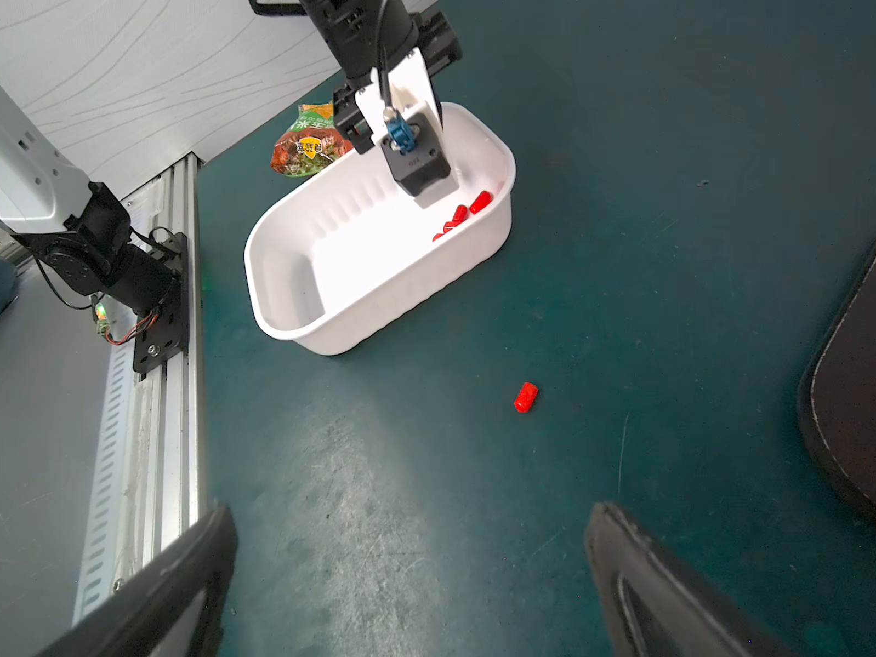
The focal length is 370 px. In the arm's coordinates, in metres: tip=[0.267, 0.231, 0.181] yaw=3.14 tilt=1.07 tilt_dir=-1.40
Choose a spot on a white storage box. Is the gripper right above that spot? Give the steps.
White storage box: at (347, 261)
Where the gripper would land: (490, 560)
Error right in the picture ≈ -0.123 m
Error up in the picture ≈ 0.265 m
Picture right, in the arm's axes = (cos(yaw), sin(yaw)) = (cos(3.14), sin(3.14)) = (-1.000, 0.002)
Picture up, in the arm's axes = (-sin(yaw), cos(yaw)) = (-0.002, -1.000)
Move = error right × picture right + error up × picture up = -0.123 × (-1.000, 0.002) + 0.265 × (-0.002, -1.000) = (0.122, -0.265) m
Goal = tip + move = (0.267, 0.231) + (0.122, -0.265) = (0.389, -0.034) m
Length of the move = √(0.122² + (-0.265)²) = 0.292 m
Lined up (within 0.02 m)? 0.292 ≥ 0.02, so no
